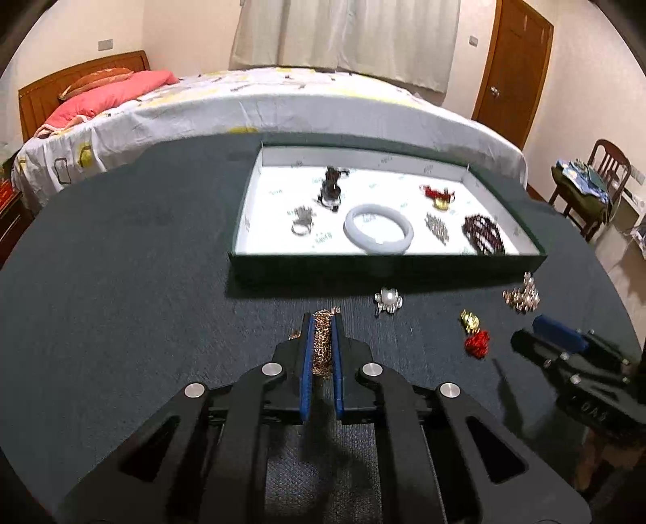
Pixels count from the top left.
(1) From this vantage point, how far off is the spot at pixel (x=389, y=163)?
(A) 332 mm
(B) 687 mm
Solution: (A)
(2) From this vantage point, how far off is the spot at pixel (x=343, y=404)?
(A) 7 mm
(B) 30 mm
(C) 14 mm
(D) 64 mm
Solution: (D)
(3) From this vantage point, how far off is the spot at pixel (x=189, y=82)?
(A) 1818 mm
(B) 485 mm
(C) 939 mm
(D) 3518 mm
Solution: (C)
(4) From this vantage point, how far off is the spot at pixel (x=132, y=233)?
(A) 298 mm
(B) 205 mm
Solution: (B)
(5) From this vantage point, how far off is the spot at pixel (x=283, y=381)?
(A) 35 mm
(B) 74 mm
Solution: (B)
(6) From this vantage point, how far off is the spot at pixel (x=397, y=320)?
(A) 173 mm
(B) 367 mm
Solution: (A)
